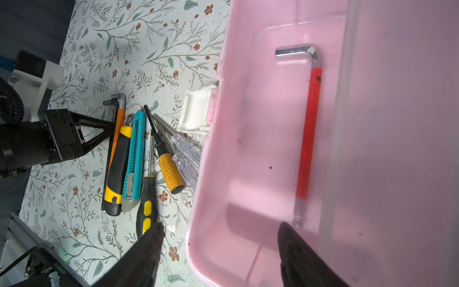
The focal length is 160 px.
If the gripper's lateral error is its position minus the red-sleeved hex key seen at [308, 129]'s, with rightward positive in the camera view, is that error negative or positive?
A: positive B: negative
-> B: negative
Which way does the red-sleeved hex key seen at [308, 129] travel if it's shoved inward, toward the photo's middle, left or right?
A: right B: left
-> B: left
